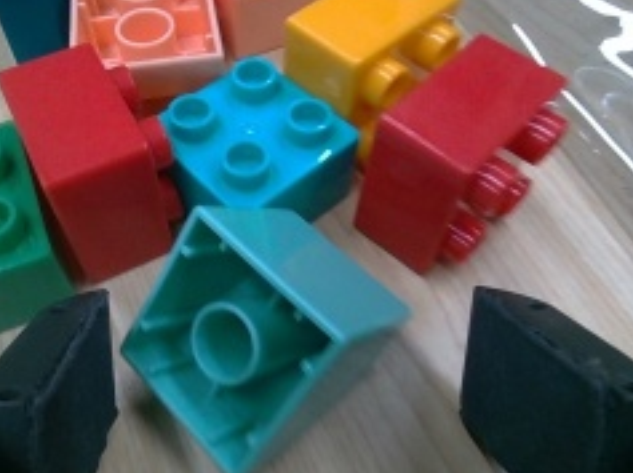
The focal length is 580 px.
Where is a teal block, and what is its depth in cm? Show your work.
Position in the image: (265, 322)
Edges: (174, 414), (323, 239)
Size in pixels = sqrt((323 - 174)**2 + (414 - 239)**2) = 230 px
Physical size ~ 3.9 cm
Depth = focal length * physical size / size in pixels = 580 * 3.9 / 230 = 9.8 cm
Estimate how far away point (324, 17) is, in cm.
11.2
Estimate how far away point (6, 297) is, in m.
0.11
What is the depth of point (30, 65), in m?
0.11
